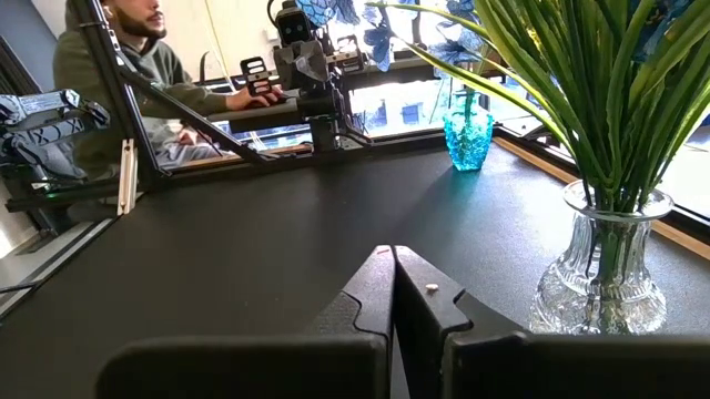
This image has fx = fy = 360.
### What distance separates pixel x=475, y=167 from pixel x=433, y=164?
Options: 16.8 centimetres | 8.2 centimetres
8.2 centimetres

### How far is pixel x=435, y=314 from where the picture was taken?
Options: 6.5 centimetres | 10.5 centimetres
6.5 centimetres

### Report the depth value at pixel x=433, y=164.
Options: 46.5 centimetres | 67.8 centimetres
67.8 centimetres

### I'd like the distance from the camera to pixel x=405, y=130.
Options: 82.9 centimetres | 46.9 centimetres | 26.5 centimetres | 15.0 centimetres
82.9 centimetres

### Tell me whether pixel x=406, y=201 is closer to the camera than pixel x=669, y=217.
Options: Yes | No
No

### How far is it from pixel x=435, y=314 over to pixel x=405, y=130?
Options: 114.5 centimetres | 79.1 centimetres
79.1 centimetres

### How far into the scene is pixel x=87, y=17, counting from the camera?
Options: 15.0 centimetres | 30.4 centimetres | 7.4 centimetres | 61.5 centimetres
61.5 centimetres

